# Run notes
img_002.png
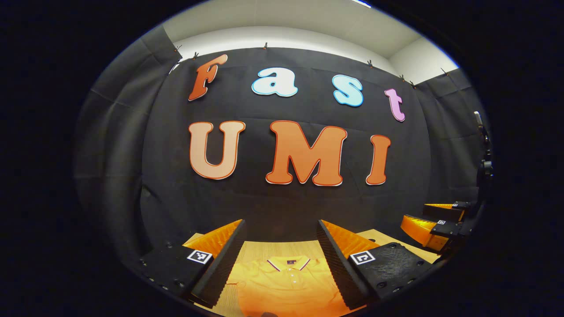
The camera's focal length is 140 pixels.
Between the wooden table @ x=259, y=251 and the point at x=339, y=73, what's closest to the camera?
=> The wooden table @ x=259, y=251.
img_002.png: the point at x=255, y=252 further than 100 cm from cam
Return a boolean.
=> False
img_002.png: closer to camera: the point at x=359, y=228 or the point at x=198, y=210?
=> The point at x=198, y=210.
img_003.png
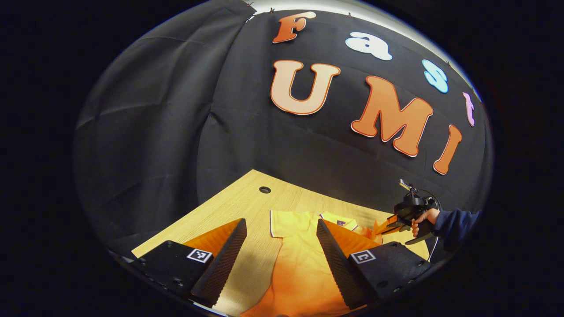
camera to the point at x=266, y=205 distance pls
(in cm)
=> 57.3 cm.
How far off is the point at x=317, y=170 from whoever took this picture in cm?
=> 72.2 cm.
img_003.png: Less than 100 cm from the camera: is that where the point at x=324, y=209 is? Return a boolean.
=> True
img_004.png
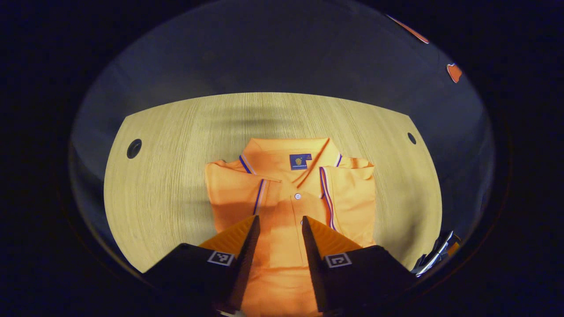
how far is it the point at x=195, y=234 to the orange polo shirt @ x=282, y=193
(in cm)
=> 16.9 cm.
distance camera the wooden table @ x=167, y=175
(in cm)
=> 20.4 cm.
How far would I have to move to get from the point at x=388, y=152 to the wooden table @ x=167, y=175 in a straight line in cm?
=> 52.7 cm.
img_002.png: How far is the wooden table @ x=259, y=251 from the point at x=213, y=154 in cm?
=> 61.8 cm.
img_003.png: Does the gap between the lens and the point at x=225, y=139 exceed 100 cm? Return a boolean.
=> False
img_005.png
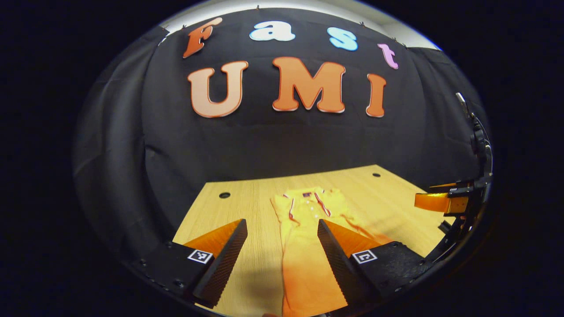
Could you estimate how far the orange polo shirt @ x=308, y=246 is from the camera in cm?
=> 32.6 cm.
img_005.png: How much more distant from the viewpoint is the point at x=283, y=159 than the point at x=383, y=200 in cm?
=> 25.7 cm.
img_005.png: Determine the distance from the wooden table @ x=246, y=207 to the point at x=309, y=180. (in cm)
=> 37.8 cm.
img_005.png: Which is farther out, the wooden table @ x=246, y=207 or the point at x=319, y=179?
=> The point at x=319, y=179.
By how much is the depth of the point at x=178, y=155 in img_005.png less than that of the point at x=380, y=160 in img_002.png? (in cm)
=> 10.6 cm.
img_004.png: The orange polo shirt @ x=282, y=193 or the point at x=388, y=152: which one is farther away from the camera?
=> The point at x=388, y=152.
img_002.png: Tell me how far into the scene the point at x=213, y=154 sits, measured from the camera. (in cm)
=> 65.3 cm.
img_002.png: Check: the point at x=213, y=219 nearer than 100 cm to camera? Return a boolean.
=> True
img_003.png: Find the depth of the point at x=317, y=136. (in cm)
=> 65.4 cm.
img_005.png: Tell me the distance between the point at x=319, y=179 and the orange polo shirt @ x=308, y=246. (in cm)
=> 47.1 cm.
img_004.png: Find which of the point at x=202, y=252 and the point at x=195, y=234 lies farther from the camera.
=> The point at x=195, y=234.
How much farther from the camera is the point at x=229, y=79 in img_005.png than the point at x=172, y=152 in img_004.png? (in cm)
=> 31.2 cm.
